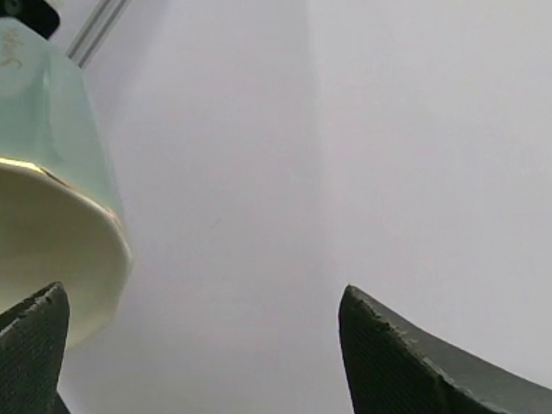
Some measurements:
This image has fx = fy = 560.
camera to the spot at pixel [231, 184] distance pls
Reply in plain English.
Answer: In this image, the depth of the spot at pixel [231, 184] is roughly 0.79 meters.
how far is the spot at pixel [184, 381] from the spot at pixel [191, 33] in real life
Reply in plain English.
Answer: A straight line from the spot at pixel [191, 33] to the spot at pixel [184, 381] would be 0.52 meters long.
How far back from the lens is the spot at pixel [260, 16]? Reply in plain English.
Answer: The camera is separated from the spot at pixel [260, 16] by 0.81 meters.
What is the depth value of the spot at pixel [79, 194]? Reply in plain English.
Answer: In camera coordinates, the spot at pixel [79, 194] has a depth of 0.14 meters.
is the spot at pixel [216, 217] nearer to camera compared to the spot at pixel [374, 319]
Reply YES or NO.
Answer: NO.
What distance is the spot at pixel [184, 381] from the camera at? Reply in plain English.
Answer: The estimated depth of the spot at pixel [184, 381] from the camera is 0.78 meters.
